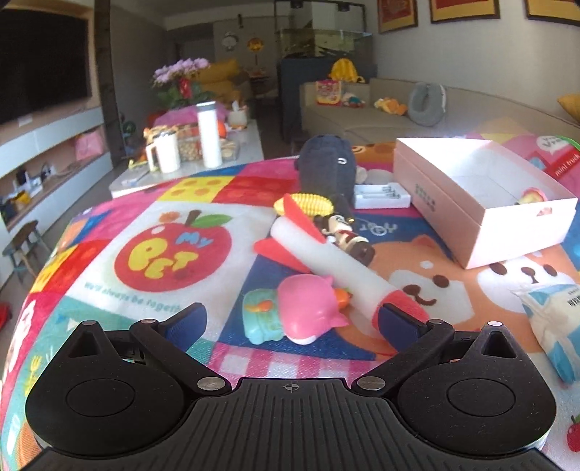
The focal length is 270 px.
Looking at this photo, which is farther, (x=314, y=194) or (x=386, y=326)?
(x=314, y=194)

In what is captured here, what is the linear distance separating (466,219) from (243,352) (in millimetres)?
213

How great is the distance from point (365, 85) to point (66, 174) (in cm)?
276.7

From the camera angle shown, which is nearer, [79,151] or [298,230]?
[298,230]

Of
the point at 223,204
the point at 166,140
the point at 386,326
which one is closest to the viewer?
the point at 386,326

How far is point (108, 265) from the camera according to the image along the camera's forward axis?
0.791ft

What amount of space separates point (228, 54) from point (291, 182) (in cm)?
583.4

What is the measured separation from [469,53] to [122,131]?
11.286 ft

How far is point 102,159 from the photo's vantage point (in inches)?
84.95

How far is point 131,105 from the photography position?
9.162 feet

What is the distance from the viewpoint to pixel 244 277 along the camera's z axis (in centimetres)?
22.5

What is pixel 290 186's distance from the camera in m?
0.383

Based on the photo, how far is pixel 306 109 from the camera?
6.982 ft

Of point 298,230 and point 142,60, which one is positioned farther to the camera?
point 142,60

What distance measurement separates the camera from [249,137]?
1.215 m

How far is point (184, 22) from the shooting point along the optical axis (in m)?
3.876

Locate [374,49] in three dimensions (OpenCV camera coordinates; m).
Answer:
(0.864, -1.972, 2.217)

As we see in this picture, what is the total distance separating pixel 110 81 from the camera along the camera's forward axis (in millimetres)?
2175

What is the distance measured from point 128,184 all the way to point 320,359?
0.903m

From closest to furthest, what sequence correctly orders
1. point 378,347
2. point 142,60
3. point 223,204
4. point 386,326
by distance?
point 386,326, point 378,347, point 223,204, point 142,60

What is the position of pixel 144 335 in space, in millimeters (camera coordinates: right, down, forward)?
(-49, 32, 78)

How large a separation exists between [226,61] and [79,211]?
2055mm

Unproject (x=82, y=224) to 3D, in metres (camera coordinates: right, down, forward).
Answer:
(-0.389, -0.028, 0.397)
